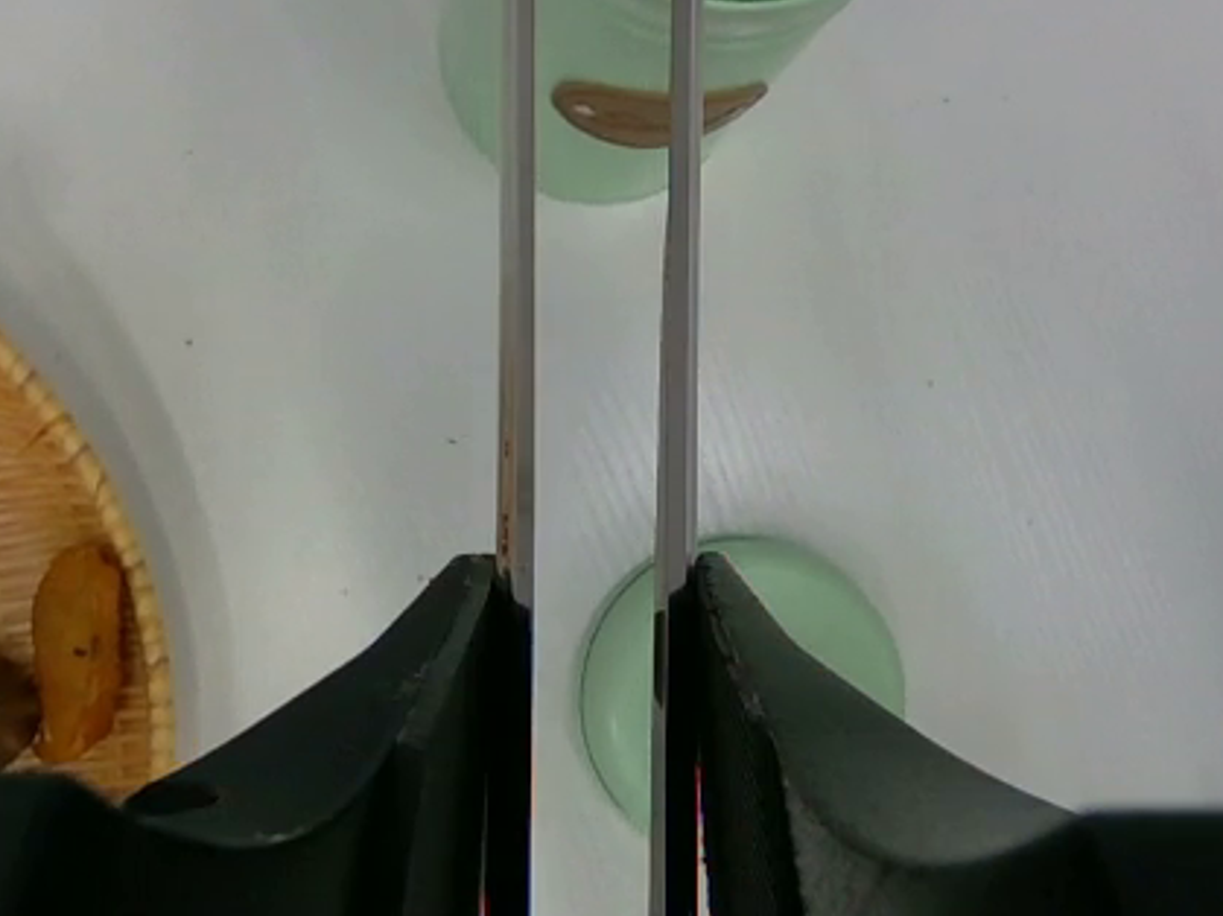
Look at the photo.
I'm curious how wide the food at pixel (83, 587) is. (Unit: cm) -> ~2.5 cm
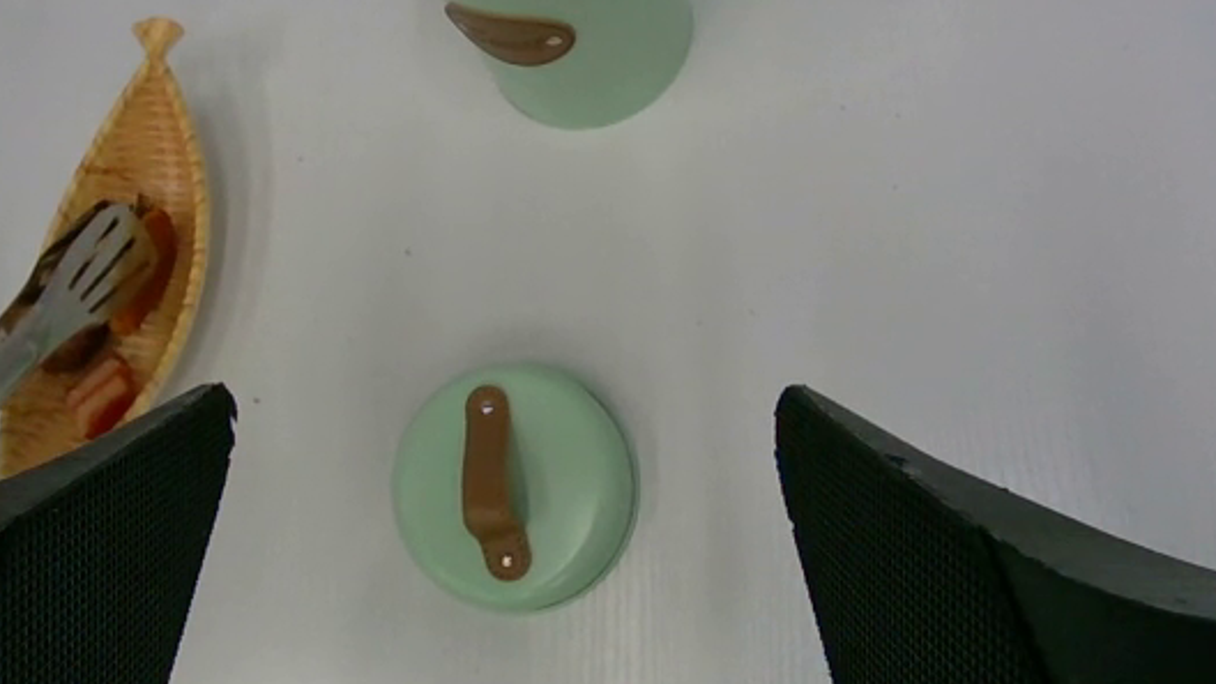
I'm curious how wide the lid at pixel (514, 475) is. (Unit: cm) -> ~10.5 cm
